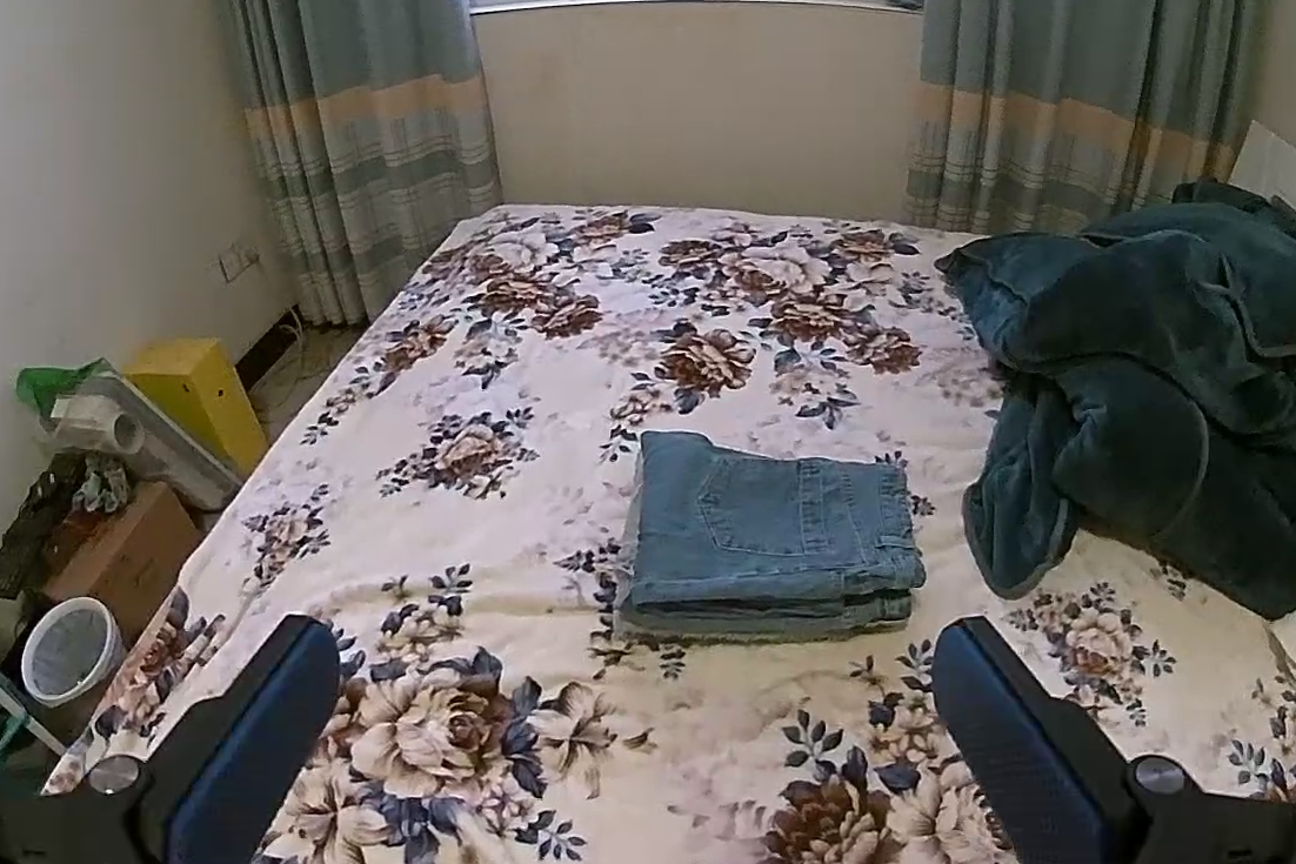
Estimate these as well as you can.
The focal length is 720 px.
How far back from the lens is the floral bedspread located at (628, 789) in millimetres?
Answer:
roughly 648 millimetres
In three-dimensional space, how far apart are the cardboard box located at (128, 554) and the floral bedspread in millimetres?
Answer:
roughly 1247 millimetres
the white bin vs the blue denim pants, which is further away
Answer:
the white bin
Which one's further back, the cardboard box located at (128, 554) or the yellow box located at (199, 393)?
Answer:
the yellow box
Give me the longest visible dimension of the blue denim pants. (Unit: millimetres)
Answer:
roughly 328 millimetres
